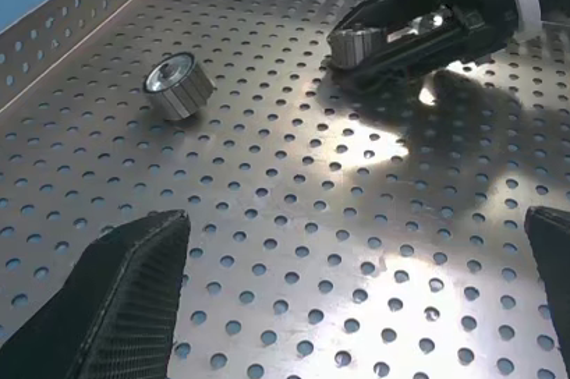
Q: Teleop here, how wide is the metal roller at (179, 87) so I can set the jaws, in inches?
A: I'd put it at 1.3 inches.
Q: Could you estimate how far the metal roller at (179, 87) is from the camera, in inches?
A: 11.4 inches, roughly.
